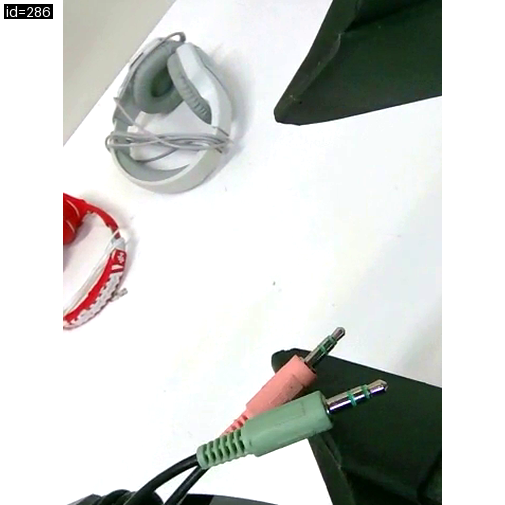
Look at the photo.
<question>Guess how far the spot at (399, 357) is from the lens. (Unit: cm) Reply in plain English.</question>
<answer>That's 41.1 cm.</answer>
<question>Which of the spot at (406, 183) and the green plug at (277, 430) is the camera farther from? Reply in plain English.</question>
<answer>The spot at (406, 183) is the more distant one.</answer>
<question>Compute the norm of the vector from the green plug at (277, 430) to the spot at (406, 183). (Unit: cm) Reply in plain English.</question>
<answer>They're about 40.5 cm apart.</answer>
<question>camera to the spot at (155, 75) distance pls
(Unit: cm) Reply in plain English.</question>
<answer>I'd say 57.2 cm.</answer>
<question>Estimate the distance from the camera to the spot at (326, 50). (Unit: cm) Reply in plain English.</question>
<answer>I'd estimate 9.2 cm.</answer>
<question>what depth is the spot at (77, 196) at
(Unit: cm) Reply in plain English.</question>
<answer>Its depth is about 65.7 cm.</answer>
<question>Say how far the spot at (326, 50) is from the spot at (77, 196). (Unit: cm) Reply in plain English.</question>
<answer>Looks like 64.3 cm.</answer>
